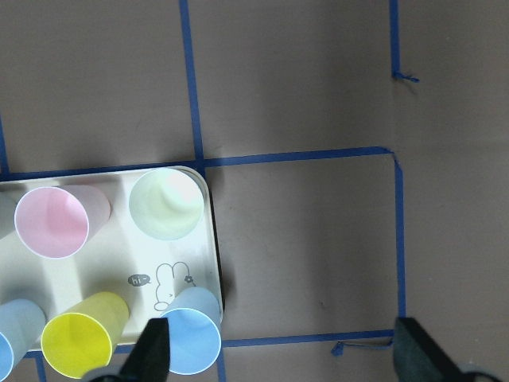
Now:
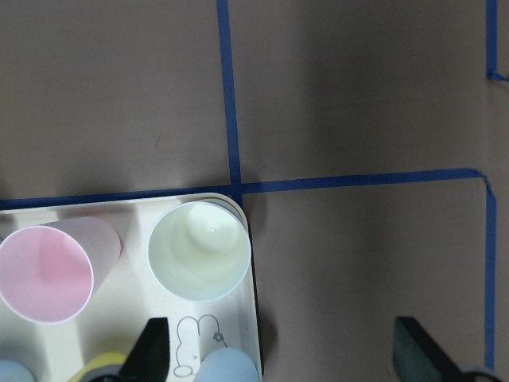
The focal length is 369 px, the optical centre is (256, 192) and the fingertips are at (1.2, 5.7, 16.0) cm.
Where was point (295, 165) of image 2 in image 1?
[245, 145]
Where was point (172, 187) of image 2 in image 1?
[149, 162]
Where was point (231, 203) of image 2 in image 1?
[195, 174]
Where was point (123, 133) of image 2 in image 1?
[110, 120]
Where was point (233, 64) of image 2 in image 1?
[195, 66]
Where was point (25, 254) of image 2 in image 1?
[37, 210]
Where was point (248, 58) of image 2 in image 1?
[207, 61]
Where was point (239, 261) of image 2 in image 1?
[202, 219]
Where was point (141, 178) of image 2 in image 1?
[125, 155]
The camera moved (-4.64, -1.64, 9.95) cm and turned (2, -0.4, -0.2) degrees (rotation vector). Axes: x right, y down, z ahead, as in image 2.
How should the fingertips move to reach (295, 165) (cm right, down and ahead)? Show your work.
Same point in image 1: (245, 145)
Lens distortion: small
With the camera's turn undone = (245, 145) rotated by (-2, 0.4, 0.2) degrees = (248, 158)
Shift in x = 248 − 295 = -47 px
Pixels from centre = 248 − 256 = -8 px
Depth = (focal length × move right − pixels from centre × move ahead) / shift = (369 × (-4.64) − (-8) × 9.95) / (-47) = (-1712.16 − (-79.6)) / (-47) = -1632.56 / (-47) = 34.7 cm
Right of the camera = (x − centre x) × depth / focal length = (295 − 256) × 34.7 / 369 = 3.7 cm
Down from the camera = (y − centre y) × depth / focal length = (165 − 192) × 34.7 / 369 = -2.5 cm
From the fingertips = (right, down, depth) − fingertips = (3.7, -2.5, 34.7) − (1.2, 5.7, 16.0) = (2.5, -8.2, 18.7) cm
Between the fingers? no
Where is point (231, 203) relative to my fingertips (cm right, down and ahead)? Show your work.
Same point in image 1: (195, 174)
Lens distortion: small
With the camera's turn undone = (195, 174) rotated by (-2, 0.4, 0.2) degrees = (198, 187)
Shift in x = 198 − 231 = -33 px
Pixels from centre = 198 − 256 = -58 px
Depth = (focal length × move right − pixels from centre × move ahead) / shift = (369 × (-4.64) − (-58) × 9.95) / (-33) = (-1712.16 − (-577.1)) / (-33) = -1135.06 / (-33) = 34.4 cm
Right of the camera = (x − centre x) × depth / focal length = (231 − 256) × 34.4 / 369 = -2.3 cm
Down from the camera = (y − centre y) × depth / focal length = (203 − 192) × 34.4 / 369 = 1.0 cm
From the fingertips = (right, down, depth) − fingertips = (-2.3, 1.0, 34.4) − (1.2, 5.7, 16.0) = (-3.5, -4.7, 18.4) cm
Between the fingers? no
